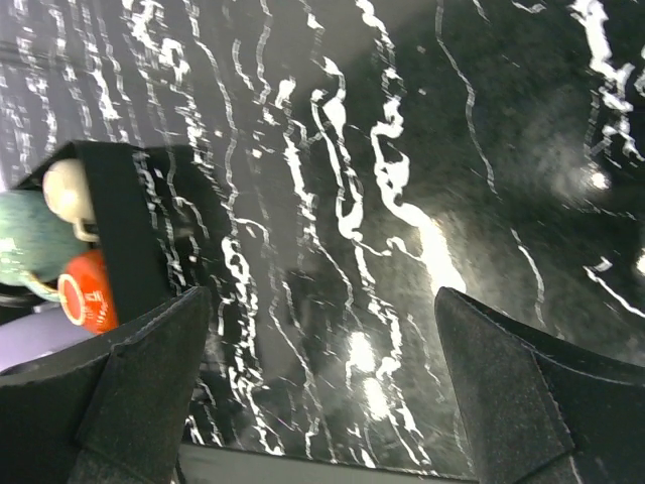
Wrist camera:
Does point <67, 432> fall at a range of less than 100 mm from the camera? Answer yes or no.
Yes

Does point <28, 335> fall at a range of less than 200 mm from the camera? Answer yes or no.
No

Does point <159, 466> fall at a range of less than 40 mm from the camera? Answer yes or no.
No

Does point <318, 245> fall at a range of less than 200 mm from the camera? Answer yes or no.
No

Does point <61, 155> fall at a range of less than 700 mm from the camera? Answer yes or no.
Yes

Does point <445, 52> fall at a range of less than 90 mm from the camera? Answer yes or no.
No

